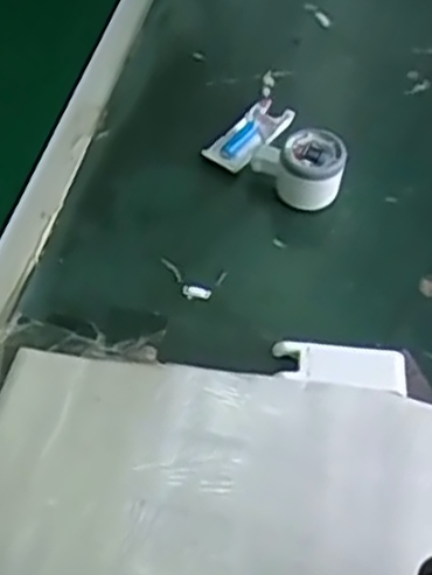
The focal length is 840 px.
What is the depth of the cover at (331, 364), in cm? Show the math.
Edge pixels: (272, 354), (406, 374)
Actual span: about 10.8 cm
Apparent span = sqrt((406 - 272)^2 + (374 - 354)^2) = 135 px
Depth = focal length * actual span / apparent span = 840 * 10.8 / 135 = 67.2 cm
